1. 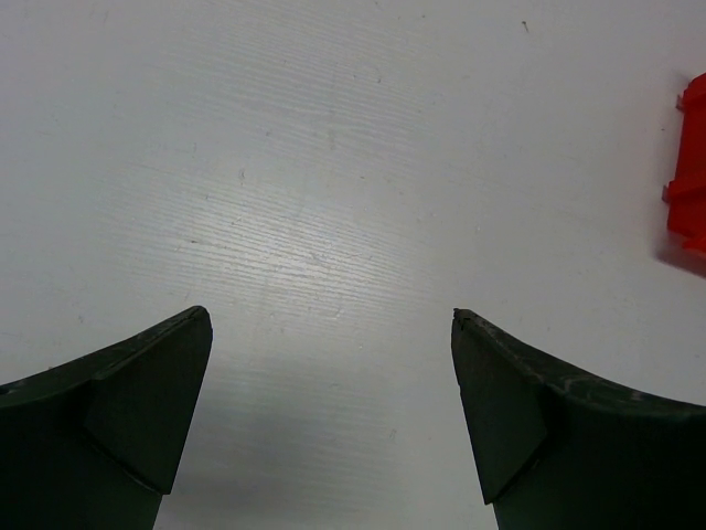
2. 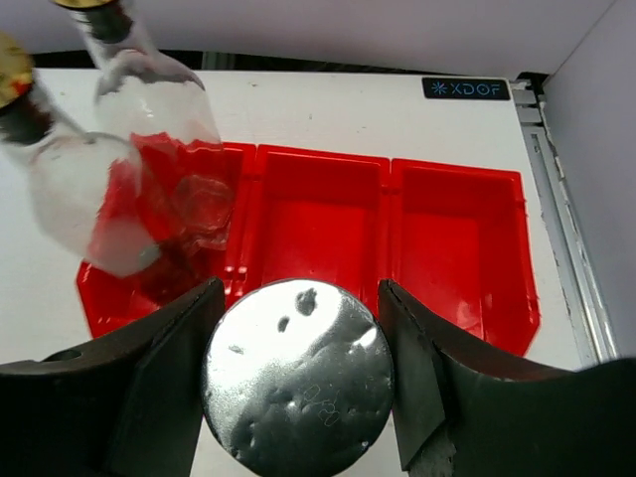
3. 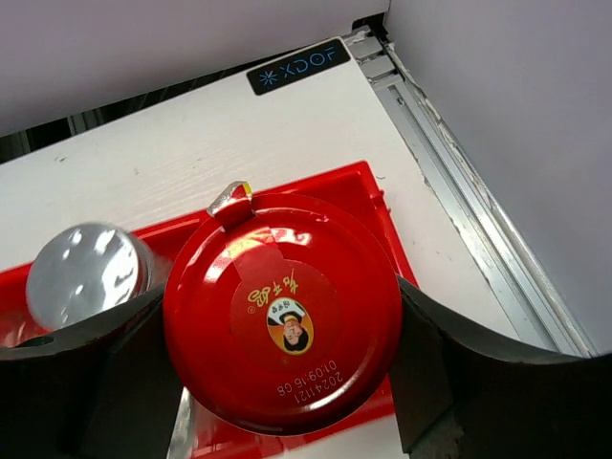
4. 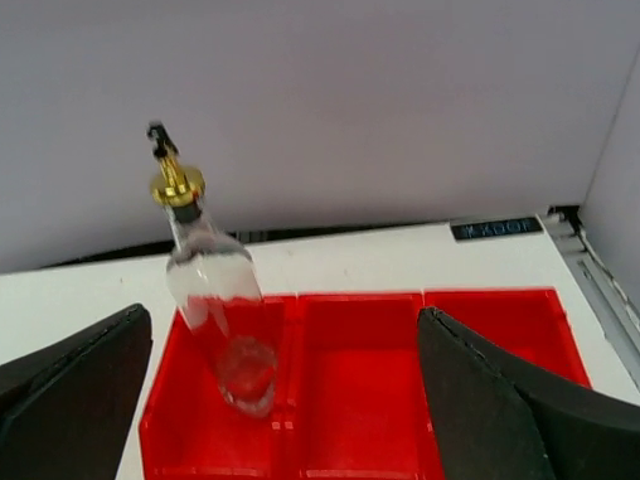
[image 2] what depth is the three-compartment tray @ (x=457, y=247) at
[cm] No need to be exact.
About 40 cm
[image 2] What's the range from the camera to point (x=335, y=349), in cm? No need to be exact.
About 10 cm
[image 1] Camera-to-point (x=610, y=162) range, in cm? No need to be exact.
About 35 cm
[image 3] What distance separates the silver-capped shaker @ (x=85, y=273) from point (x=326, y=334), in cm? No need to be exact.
About 15 cm
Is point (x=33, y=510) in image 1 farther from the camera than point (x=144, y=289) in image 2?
No
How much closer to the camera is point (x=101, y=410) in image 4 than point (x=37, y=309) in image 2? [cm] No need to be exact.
25 cm
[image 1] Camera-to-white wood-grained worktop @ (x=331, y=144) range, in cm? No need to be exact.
About 29 cm
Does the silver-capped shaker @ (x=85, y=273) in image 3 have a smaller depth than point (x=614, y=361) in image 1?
Yes
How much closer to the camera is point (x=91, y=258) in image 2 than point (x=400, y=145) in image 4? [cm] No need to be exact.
36 cm
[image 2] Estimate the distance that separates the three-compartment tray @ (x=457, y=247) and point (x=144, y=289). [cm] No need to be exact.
About 30 cm
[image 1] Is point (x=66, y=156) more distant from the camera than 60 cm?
No
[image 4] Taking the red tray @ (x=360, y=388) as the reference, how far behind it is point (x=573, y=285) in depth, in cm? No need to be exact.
About 7 cm
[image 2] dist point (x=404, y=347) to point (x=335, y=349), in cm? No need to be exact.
About 2 cm
